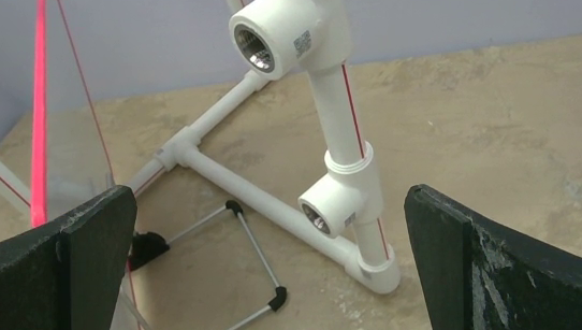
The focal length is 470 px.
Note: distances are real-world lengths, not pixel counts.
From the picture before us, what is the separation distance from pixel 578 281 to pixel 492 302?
0.02 metres

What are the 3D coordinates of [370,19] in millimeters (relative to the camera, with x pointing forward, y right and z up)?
(653, 113, 205)

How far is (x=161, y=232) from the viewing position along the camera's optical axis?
0.59 metres

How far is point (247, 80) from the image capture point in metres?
0.72

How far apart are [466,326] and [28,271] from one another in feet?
0.30

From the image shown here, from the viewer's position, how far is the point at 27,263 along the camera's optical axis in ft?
0.29

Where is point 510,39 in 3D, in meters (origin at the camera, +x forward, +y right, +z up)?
(0.628, 0.296, 0.170)

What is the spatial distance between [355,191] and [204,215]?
30.9 cm

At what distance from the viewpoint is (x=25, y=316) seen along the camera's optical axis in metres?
0.08

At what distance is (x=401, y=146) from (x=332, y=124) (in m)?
0.29

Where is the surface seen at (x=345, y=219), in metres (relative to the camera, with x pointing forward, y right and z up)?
(0.322, 0.037, -0.037)

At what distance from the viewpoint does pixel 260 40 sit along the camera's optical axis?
0.23 metres

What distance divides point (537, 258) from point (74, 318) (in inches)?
3.80

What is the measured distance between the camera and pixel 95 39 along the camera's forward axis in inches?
30.93

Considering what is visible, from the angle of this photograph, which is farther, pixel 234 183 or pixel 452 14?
pixel 452 14

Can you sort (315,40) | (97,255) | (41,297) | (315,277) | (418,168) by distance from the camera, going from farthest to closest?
1. (418,168)
2. (315,277)
3. (315,40)
4. (97,255)
5. (41,297)

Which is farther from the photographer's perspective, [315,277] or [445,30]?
[445,30]

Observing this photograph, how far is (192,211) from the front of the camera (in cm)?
59.7

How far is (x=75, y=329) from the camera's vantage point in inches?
4.08

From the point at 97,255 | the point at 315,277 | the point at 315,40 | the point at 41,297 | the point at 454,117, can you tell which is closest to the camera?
the point at 41,297

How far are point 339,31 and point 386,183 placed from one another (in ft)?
1.04

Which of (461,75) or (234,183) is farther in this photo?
(461,75)

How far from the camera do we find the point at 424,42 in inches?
25.97
